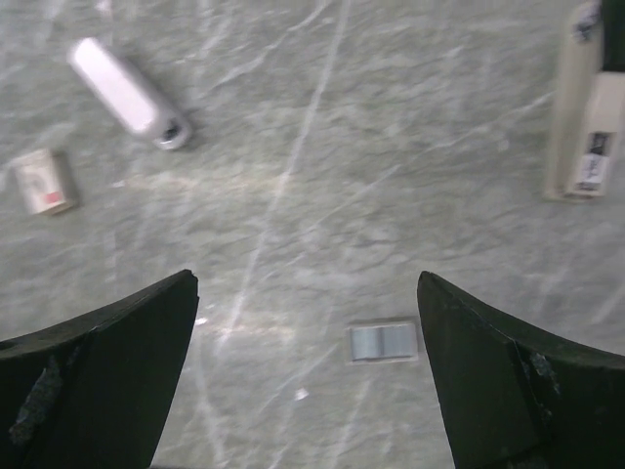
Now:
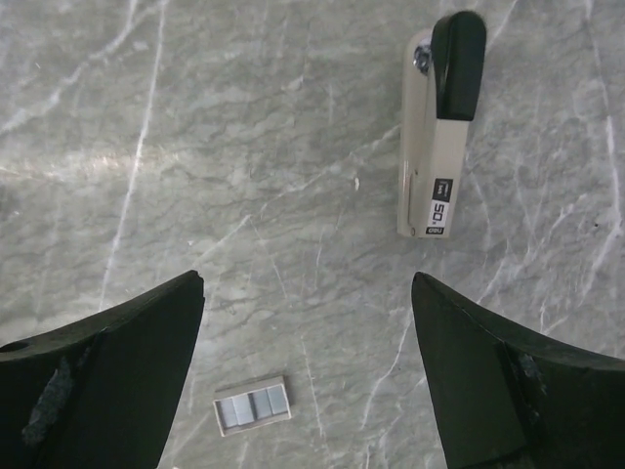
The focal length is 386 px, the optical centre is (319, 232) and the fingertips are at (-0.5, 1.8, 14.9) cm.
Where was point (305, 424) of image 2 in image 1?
[425, 376]
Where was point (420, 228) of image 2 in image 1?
[569, 185]
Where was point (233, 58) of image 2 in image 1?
[403, 30]
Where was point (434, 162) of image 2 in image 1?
[591, 116]
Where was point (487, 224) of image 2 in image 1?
out of view
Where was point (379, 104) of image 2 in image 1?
[532, 72]
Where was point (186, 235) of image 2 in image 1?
[342, 177]
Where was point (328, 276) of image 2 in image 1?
[466, 230]
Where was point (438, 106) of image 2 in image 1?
[603, 57]
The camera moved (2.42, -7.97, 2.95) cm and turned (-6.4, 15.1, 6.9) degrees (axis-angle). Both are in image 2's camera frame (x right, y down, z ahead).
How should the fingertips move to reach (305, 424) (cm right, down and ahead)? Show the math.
Match in image 1: (425, 376)
Lens distortion: small
With the camera's turn undone = (425, 376) rotated by (6.4, -15.1, -6.9) degrees = (332, 317)
Parallax in y = 317 - 424 = -107 px
Pixels from centre = 317 - 232 = 85 px
Depth = (focal length · move down - pixels from centre · move ahead) / parallax = (386 · (-7.97) - 85 · 2.95) / (-107) = (-3076.42 - 250.75) / (-107) = -3327.17 / (-107) = 31.1 cm
Right of the camera = (x - centre x) · depth / focal length = (305 - 319) · 31.1 / 386 = -1.1 cm
Down from the camera = (y - centre y) · depth / focal length = (424 - 232) · 31.1 / 386 = 15.5 cm
From the fingertips = (right, down, depth) - fingertips = (-1.1, 15.5, 31.1) - (-0.5, 1.8, 14.9) = (-0.6, 13.7, 16.2) cm
Between the fingers? no
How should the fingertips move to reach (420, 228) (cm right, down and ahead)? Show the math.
Match in image 1: (569, 185)
Lens distortion: small
With the camera's turn undone = (569, 185) rotated by (6.4, -15.1, -6.9) degrees = (438, 127)
Parallax in y = 127 - 228 = -101 px
Pixels from centre = 127 - 232 = -105 px
Depth = (focal length · move down - pixels from centre · move ahead) / parallax = (386 · (-7.97) - (-105) · 2.95) / (-101) = (-3076.42 - (-309.75)) / (-101) = -2766.67 / (-101) = 27.4 cm
Right of the camera = (x - centre x) · depth / focal length = (420 - 319) · 27.4 / 386 = 7.2 cm
Down from the camera = (y - centre y) · depth / focal length = (228 - 232) · 27.4 / 386 = -0.3 cm
From the fingertips = (right, down, depth) - fingertips = (7.2, -0.3, 27.4) - (-0.5, 1.8, 14.9) = (7.7, -2.1, 12.5) cm
Between the fingers? no
